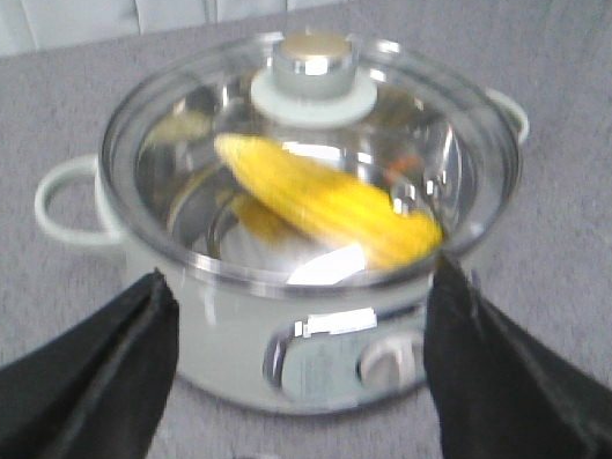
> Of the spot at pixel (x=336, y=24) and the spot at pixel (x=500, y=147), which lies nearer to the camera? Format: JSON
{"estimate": "spot at pixel (x=500, y=147)"}
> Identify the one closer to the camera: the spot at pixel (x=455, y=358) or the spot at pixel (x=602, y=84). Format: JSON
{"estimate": "spot at pixel (x=455, y=358)"}
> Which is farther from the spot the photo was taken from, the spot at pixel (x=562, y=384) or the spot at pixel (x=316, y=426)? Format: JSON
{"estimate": "spot at pixel (x=316, y=426)"}
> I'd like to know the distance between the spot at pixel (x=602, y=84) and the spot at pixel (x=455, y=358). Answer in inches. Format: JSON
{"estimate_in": 25.0}
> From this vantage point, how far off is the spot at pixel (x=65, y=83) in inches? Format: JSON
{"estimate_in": 23.4}
